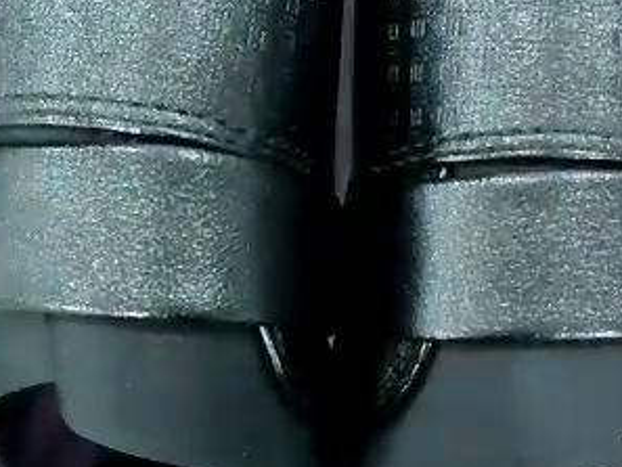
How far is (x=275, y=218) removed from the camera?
9.7 cm

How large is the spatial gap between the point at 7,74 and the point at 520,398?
7.7cm

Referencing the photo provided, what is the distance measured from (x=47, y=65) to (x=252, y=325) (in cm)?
4.2

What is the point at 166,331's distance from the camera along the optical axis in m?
0.091

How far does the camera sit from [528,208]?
3.44 inches

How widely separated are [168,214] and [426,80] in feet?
0.123

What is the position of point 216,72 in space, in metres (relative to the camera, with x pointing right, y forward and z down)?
(-0.012, 0.092, -0.020)

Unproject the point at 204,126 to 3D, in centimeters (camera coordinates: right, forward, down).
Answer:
(-1.3, 9.2, -1.3)

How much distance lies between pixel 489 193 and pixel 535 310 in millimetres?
15

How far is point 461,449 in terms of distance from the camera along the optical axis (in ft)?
0.302

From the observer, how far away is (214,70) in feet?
0.300

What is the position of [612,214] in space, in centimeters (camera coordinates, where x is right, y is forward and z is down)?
(3.6, 8.6, -0.2)

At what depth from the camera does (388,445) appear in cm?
9.7

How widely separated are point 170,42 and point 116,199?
0.067 feet

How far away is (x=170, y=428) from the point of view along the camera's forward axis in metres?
0.091

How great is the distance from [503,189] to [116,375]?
5.2cm

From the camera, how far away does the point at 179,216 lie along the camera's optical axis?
0.090 m

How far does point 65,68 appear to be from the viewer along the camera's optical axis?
9.0 cm
